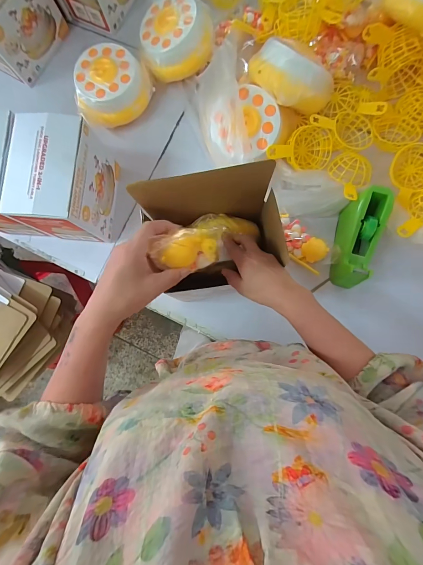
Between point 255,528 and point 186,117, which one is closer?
point 255,528

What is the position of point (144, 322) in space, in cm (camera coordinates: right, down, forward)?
(-32.9, 19.7, 144.8)

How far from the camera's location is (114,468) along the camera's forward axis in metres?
0.225

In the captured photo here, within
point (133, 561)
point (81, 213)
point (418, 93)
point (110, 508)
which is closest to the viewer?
point (133, 561)

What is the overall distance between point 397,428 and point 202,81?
693 millimetres

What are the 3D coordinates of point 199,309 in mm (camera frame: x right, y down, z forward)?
(-26, 61, 673)

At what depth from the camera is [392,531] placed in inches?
6.61

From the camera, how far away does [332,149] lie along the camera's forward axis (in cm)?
63.7

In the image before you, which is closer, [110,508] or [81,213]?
[110,508]

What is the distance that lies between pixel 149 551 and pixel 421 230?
2.286ft

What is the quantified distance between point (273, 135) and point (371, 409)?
53.6 centimetres

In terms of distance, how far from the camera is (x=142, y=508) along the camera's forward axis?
0.200m

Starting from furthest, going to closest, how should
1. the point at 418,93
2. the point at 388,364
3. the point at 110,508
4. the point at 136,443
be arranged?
1. the point at 418,93
2. the point at 388,364
3. the point at 136,443
4. the point at 110,508

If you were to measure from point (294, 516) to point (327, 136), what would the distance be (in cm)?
67.6

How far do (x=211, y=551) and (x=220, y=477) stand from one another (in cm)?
4.1

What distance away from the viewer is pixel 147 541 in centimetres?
18.0

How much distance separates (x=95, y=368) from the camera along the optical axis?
1.096ft

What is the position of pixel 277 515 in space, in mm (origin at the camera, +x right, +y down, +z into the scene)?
(42, 147, 189)

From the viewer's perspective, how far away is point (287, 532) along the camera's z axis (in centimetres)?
17.9

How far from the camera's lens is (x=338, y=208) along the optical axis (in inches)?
25.44

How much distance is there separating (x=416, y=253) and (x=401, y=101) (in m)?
0.350

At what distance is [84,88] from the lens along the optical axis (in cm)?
63.7

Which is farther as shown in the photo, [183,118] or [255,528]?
[183,118]
